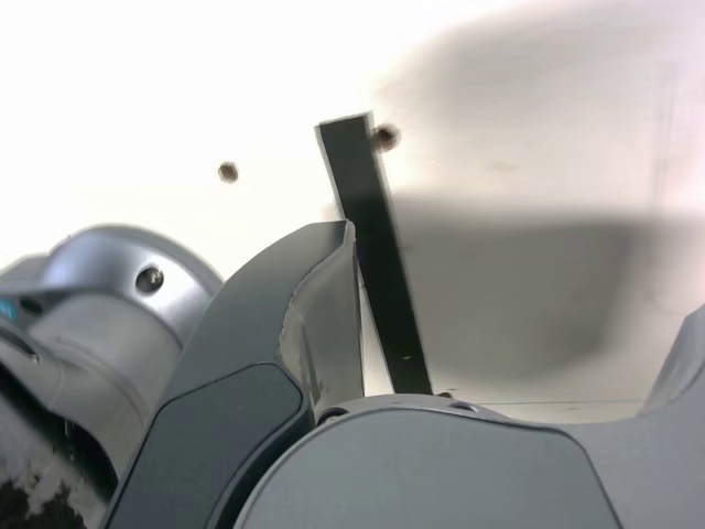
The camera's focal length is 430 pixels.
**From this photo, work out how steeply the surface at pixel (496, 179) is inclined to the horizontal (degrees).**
0

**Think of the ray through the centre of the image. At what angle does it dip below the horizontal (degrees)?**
56

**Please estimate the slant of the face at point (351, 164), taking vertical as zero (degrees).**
90

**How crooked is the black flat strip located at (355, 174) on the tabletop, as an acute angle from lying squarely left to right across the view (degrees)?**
75

